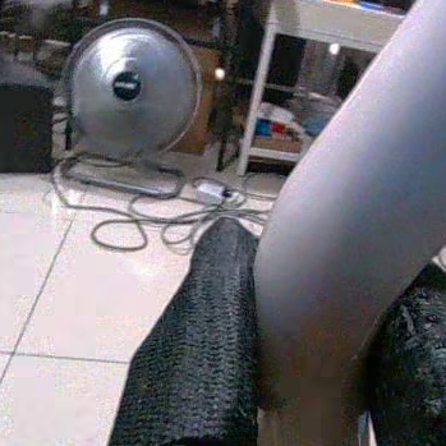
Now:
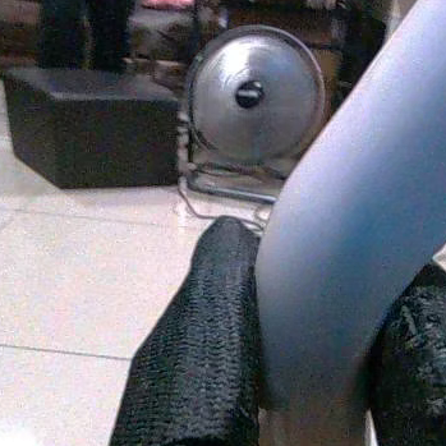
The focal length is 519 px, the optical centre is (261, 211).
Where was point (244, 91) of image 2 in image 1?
[121, 82]
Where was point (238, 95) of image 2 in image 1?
[115, 85]
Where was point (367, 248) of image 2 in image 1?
moved
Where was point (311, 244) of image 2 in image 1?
moved
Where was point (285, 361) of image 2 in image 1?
on the gripper
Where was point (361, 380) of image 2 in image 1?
on the gripper
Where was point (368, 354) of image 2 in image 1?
on the gripper
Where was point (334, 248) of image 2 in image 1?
moved
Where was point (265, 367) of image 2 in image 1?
on the gripper
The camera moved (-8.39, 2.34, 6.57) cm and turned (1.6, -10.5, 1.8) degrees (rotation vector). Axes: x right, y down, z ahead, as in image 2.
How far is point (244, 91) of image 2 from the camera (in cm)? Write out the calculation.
Match in image 1: (121, 82)
Lens distortion: small
Corrected for the turn = (121, 82) rotated by (-1.6, 10.5, -1.8) degrees = (216, 104)
Disparity in x = 216 - 244 = -28 px
Pixels from centre = 216 - 261 = -45 px
Depth = (focal length · move right - pixels from centre · move ahead) / disparity = (519 · (-8.39) - (-45) · 6.57) / (-28) = (-4354.41 - (-295.65)) / (-28) = -4058.76 / (-28) = 145.0 cm
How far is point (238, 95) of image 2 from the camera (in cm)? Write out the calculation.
Match in image 1: (115, 85)
Lens distortion: small
Corrected for the turn = (115, 85) rotated by (-1.6, 10.5, -1.8) degrees = (211, 107)
Disparity in x = 211 - 238 = -27 px
Pixels from centre = 211 - 261 = -50 px
Depth = (focal length · move right - pixels from centre · move ahead) / disparity = (519 · (-8.39) - (-50) · 6.57) / (-27) = (-4354.41 - (-328.5)) / (-27) = -4025.91 / (-27) = 149.1 cm
